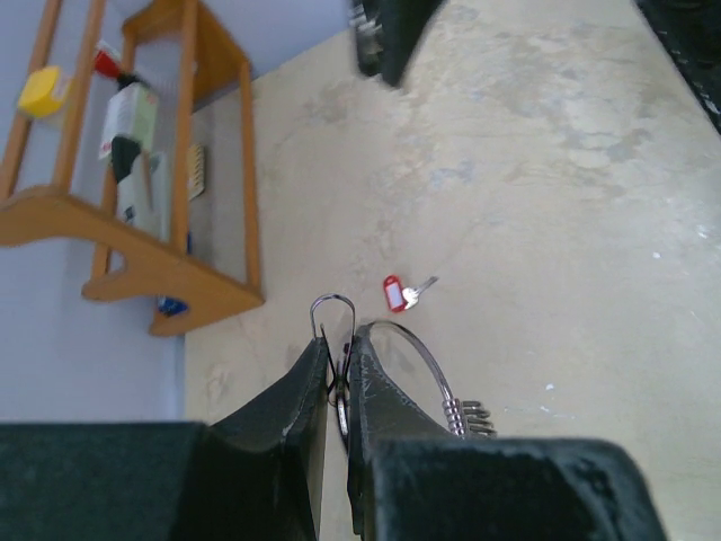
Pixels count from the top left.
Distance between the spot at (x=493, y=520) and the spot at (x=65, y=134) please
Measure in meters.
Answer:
The segment joining the spot at (x=493, y=520) and the spot at (x=65, y=134) has a length of 0.476 m.
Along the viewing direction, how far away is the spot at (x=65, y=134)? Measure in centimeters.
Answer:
Seen from the camera, the spot at (x=65, y=134) lies at a depth of 38.9 cm.
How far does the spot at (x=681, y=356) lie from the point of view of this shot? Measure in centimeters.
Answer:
The distance between the lens and the spot at (x=681, y=356) is 39.7 cm.
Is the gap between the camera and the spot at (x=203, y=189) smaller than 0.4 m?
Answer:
no
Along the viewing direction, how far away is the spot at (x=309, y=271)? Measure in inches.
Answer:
In camera coordinates, the spot at (x=309, y=271) has a depth of 23.5 in.
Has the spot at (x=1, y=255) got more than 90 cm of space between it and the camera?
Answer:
no
